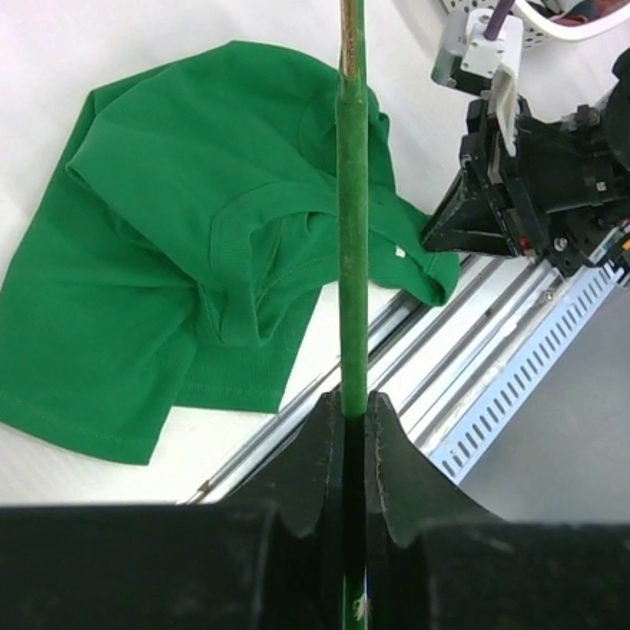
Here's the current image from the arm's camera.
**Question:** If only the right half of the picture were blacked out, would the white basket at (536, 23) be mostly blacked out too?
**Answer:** Yes.

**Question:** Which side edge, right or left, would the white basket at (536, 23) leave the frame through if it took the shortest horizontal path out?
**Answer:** Right.

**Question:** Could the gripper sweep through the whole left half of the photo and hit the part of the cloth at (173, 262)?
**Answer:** Yes.

